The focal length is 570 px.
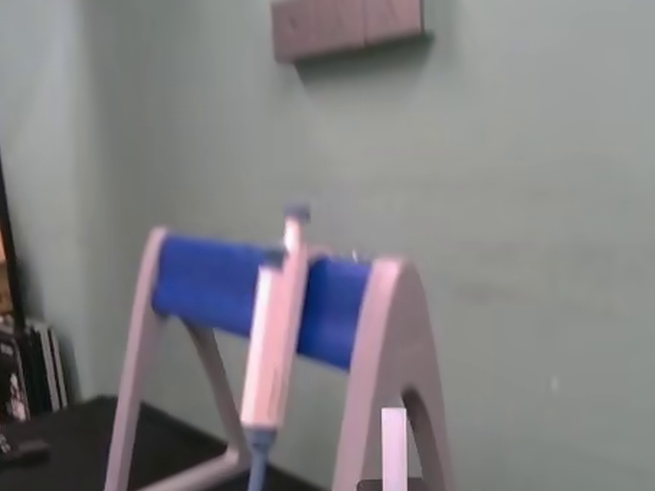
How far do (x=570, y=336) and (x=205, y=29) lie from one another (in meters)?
0.784

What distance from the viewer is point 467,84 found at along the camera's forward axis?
27.65 inches

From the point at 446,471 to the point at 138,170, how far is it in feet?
3.341

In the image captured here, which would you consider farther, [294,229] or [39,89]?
[39,89]

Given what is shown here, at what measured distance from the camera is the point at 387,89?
2.565 ft

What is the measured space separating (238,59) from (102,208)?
577 millimetres

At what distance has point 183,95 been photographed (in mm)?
1088

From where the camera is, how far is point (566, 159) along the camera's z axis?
2.071 ft

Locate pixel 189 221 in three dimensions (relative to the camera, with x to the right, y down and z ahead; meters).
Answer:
(-0.269, -0.046, 1.130)

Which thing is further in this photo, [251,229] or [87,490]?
[251,229]

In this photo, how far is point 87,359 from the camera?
1539 mm

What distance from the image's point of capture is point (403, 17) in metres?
0.709

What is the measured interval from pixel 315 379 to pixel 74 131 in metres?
0.889

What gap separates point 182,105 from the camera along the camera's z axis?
1.096 metres

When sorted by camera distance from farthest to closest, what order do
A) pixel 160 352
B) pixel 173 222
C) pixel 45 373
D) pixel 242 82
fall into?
pixel 45 373 → pixel 160 352 → pixel 173 222 → pixel 242 82

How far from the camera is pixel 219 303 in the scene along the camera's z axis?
45.7 cm

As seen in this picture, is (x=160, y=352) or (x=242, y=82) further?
(x=160, y=352)

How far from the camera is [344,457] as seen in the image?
0.328 metres

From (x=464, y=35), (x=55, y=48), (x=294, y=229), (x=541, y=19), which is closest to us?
(x=294, y=229)

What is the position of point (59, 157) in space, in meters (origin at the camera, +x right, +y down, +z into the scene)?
(-0.666, -0.217, 1.466)

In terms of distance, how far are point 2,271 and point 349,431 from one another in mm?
1640

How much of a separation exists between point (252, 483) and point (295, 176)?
61.3 centimetres

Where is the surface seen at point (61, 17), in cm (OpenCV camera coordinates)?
(-60.2, -51.3, 135.5)
